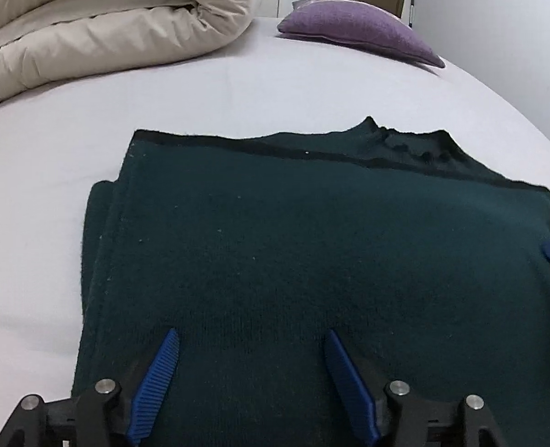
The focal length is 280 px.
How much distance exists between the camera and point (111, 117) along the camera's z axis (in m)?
0.25

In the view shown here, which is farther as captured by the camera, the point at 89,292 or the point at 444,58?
the point at 444,58

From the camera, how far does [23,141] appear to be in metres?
0.23

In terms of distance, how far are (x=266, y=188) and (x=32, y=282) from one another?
151mm

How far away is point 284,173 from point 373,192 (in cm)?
5.7

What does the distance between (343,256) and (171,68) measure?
38.4 cm

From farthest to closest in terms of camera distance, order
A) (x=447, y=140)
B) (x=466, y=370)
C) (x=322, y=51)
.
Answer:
1. (x=322, y=51)
2. (x=447, y=140)
3. (x=466, y=370)

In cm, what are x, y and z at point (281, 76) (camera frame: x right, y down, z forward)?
(1.3, -20.0, 34.7)

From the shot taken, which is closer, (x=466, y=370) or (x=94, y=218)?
(x=466, y=370)

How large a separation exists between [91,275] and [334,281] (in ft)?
0.38

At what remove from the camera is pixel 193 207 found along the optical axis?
0.14 metres

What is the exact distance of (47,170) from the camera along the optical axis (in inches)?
7.35

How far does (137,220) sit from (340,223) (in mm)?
106

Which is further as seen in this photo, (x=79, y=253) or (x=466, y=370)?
(x=79, y=253)

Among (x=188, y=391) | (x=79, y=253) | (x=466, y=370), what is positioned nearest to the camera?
(x=188, y=391)

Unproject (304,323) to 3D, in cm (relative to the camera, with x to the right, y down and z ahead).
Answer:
(1.3, 4.1, 11.3)

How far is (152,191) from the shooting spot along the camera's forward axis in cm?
14.6

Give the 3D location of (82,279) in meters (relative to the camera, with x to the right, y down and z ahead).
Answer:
(-0.096, 0.026, 0.116)

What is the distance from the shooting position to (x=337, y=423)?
86 mm

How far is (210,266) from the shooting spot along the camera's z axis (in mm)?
123

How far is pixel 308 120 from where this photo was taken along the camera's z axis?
0.846 feet

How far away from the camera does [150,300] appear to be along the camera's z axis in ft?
0.36

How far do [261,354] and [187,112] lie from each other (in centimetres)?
23.6
